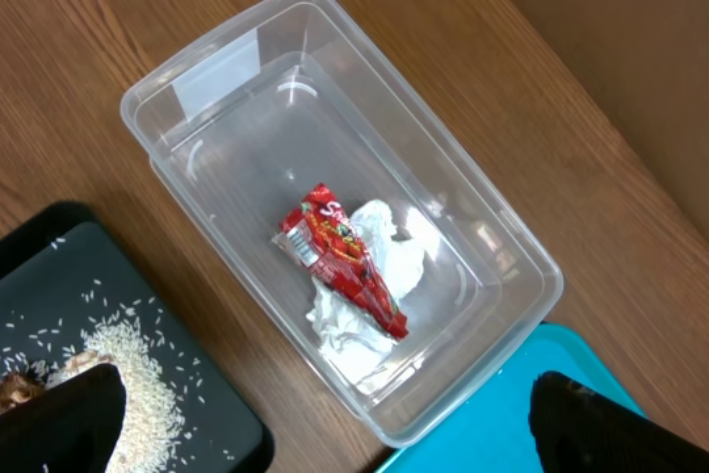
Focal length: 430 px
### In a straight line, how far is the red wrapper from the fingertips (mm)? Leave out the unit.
244

